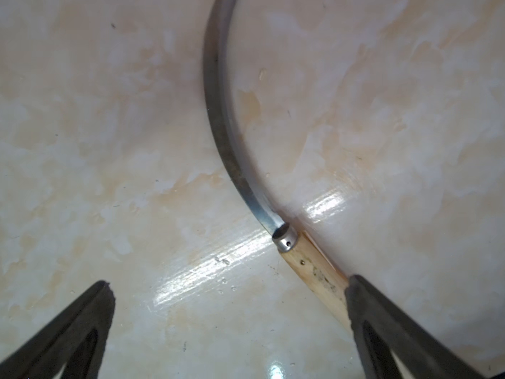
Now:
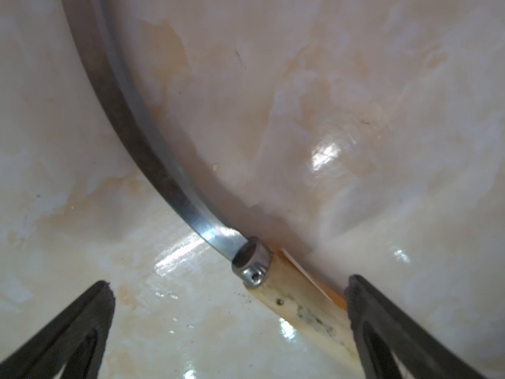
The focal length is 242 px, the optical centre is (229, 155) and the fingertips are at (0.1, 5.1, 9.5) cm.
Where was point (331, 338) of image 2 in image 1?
[333, 294]
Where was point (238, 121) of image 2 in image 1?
[284, 149]
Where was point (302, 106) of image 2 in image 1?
[323, 145]
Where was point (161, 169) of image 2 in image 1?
[238, 171]
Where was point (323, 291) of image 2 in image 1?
[330, 263]
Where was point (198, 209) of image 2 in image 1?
[256, 198]
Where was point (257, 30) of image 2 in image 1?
[301, 101]
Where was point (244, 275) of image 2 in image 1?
[280, 243]
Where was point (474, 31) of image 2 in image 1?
[420, 114]
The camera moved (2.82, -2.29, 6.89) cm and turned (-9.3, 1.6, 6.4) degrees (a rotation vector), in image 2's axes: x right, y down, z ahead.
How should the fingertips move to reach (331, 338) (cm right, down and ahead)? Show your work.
In image 1: (333, 294)
Lens distortion: small
With the camera's turn undone = (333, 294) rotated by (9.3, -1.6, -6.4) degrees = (330, 234)
Parallax in y = 234 - 338 = -104 px
Pixels from centre = 234 - 155 = 79 px
Depth = (focal length × move down - pixels from centre × move ahead) / parallax = (242 × (-2.29) - 79 × 6.89) / (-104) = (-554.18 - 544.31) / (-104) = -1098.49 / (-104) = 10.6 cm
Right of the camera ≈ 4.5 cm
Down from the camera ≈ 7.5 cm
Offset = (right, down, depth) - fingertips = (4.5, 7.5, 10.6) - (0.1, 5.1, 9.5) = (4.4, 2.4, 1.1) cm
Is that point where the fingertips would close? no
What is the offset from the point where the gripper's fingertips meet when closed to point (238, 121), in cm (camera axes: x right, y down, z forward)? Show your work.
In image 1: (284, 149)
Lens distortion: small
With the camera's turn undone = (284, 149) rotated by (9.3, -1.6, -6.4) degrees = (275, 104)
Parallax in x = 275 - 238 = 37 px
Pixels from centre = 275 - 229 = 46 px
Depth = (focal length × move right - pixels from centre × move ahead) / parallax = (242 × 2.82 - 46 × 6.89) / 37 = (682.44 - 316.94) / 37 = 365.5 / 37 = 9.9 cm
Right of the camera = (x - centre x) × depth / focal length = (238 - 229) × 9.9 / 242 = 0.4 cm
Down from the camera = (y - centre y) × depth / focal length = (121 - 155) × 9.9 / 242 = -1.4 cm
Offset = (right, down, depth) - fingertips = (0.4, -1.4, 9.9) - (0.1, 5.1, 9.5) = (0.3, -6.5, 0.4) cm
Is that point where the fingertips would close? no
